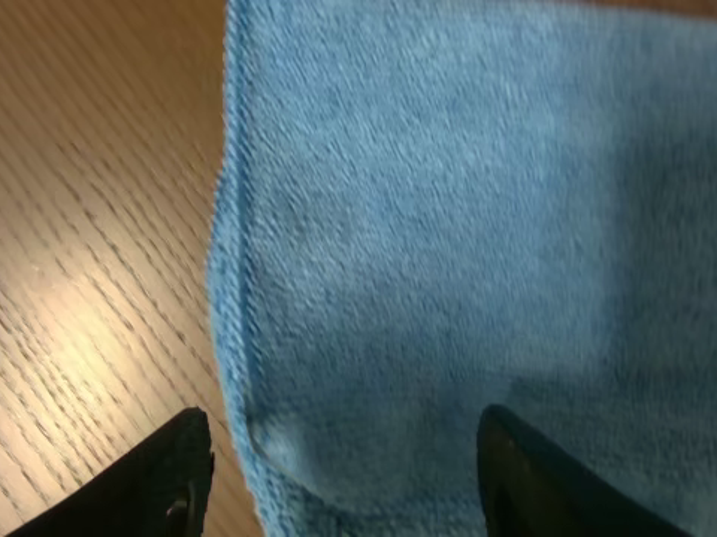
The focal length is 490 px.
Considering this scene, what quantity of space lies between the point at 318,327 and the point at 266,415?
2.5 cm

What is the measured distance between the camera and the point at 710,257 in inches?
4.88

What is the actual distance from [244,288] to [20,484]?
0.266 ft

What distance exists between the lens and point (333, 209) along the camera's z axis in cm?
12.1

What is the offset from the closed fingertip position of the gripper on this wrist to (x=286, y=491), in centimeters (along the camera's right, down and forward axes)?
(-1.4, 2.1, 2.5)

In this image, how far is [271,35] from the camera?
12.2 cm

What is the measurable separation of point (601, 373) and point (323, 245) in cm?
7.6

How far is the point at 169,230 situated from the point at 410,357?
69 mm

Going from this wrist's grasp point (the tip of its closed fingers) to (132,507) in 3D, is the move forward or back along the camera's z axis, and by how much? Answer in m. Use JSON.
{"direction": "back", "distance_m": 0.034}

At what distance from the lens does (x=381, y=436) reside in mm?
120

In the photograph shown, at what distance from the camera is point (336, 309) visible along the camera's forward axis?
0.120 meters

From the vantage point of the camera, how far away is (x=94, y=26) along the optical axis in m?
0.123

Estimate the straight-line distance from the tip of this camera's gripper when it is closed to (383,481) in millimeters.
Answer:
33

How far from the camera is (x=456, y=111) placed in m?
0.122

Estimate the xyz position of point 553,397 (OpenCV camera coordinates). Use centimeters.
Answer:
(4.8, 3.2, 12.1)

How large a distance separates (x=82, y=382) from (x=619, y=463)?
0.449ft

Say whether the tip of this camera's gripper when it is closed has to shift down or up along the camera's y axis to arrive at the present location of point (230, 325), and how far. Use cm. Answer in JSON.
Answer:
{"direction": "up", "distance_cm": 2.0}

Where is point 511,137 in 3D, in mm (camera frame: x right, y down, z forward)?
(38, -33, 123)

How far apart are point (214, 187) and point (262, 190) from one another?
1.3 centimetres

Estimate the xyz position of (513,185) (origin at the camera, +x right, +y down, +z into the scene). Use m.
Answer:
(0.038, -0.021, 0.123)

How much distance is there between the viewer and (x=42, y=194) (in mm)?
123

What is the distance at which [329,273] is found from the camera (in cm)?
12.0
